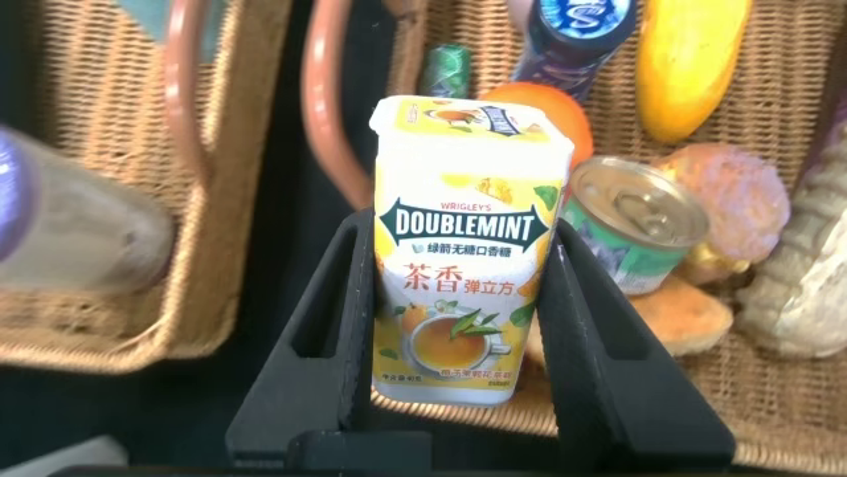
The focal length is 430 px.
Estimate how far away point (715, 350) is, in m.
0.260
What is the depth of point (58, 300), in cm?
27.1
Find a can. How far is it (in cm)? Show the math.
Position in the image: (639, 219)
Opposite edges: (579, 165), (678, 263)
Size in pixels = sqrt((678 - 579)^2 + (263 - 165)^2) = 139 px
Physical size: about 6.4 cm
Distance from the camera = focal length * physical size / size in pixels = 430 * 6.4 / 139 = 19.8 cm
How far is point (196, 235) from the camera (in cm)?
21.4
